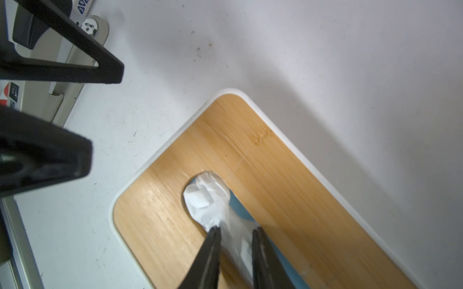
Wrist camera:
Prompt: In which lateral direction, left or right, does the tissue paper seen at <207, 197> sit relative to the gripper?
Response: left

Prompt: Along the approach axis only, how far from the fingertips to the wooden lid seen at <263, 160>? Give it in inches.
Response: approx. 0.7 inches

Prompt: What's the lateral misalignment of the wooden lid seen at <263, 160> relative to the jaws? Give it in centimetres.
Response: right: 1.7 centimetres

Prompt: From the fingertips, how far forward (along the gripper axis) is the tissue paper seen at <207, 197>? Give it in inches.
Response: approx. 0.3 inches

